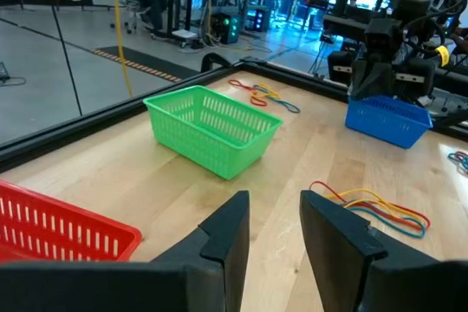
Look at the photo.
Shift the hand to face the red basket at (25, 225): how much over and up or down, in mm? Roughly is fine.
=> 173 mm to the left and 59 mm down
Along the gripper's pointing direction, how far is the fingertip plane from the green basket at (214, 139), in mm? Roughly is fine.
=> 202 mm
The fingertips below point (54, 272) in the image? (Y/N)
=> N
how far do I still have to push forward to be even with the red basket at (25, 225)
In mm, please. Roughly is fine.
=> 77 mm
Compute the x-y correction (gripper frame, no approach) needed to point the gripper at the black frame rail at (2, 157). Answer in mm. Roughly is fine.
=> 262 mm to the left and 40 mm down
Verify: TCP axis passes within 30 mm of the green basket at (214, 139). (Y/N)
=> N
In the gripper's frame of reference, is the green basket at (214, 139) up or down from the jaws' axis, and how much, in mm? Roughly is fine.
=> 30 mm down
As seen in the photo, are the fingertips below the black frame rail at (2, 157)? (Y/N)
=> Y
